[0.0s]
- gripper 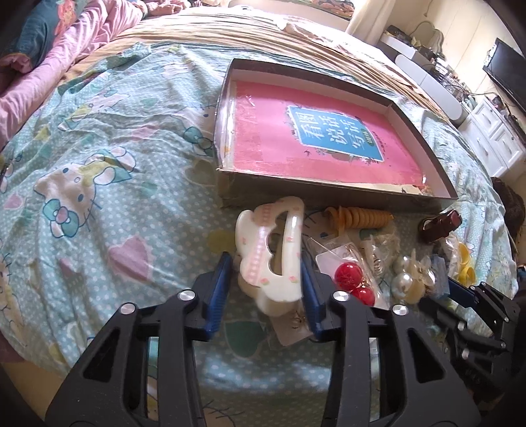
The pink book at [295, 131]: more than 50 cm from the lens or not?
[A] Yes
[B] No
B
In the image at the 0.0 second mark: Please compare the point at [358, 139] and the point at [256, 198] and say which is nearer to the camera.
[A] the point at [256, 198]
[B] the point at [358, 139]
A
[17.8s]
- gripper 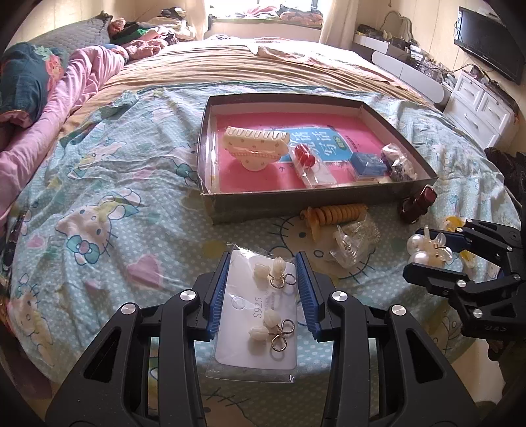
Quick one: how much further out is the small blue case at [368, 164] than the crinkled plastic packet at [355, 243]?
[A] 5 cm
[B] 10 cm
A
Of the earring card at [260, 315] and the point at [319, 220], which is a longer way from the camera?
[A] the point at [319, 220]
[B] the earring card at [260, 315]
A
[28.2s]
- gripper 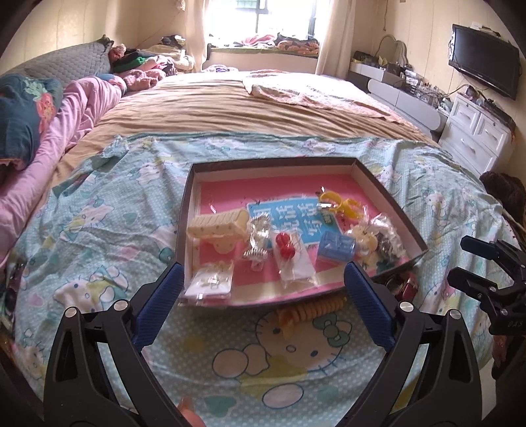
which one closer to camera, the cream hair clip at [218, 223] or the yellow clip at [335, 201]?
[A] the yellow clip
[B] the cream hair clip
B
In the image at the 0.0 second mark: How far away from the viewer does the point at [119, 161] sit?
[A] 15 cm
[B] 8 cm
A
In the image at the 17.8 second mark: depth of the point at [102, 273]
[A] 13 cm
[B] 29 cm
A
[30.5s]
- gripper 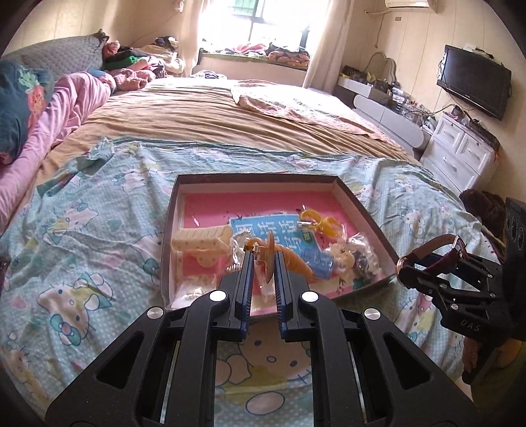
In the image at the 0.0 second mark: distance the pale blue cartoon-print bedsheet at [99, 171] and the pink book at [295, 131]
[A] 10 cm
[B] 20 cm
B
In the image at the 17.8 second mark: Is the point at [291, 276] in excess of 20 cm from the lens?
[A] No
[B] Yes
A
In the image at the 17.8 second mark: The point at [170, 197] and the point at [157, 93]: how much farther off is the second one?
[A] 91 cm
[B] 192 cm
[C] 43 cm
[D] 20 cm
D
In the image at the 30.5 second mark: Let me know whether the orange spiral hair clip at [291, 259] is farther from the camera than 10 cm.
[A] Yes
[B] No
A
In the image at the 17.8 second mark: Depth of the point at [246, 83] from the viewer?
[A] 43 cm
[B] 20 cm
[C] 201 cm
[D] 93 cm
A
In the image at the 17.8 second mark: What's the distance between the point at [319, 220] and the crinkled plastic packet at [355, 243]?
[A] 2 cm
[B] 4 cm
B
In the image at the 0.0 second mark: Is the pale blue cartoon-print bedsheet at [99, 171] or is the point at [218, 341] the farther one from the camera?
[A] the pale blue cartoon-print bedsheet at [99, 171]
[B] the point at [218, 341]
A
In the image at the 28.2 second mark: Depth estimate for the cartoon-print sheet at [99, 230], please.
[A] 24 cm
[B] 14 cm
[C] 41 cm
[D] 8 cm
A
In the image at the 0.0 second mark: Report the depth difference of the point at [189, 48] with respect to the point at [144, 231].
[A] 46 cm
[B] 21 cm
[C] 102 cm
B
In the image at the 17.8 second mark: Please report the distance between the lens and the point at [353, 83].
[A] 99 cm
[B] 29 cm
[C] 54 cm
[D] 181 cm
C
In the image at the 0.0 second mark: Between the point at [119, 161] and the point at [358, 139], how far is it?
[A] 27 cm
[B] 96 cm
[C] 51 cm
A
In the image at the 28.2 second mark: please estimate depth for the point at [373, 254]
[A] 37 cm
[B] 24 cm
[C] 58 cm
B
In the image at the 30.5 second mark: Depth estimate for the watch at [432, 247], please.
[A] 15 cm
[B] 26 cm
A
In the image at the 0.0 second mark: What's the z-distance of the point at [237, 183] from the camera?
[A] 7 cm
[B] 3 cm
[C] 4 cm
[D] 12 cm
D
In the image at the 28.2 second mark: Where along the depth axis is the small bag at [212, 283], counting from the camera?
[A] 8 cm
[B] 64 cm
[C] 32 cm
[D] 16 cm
D
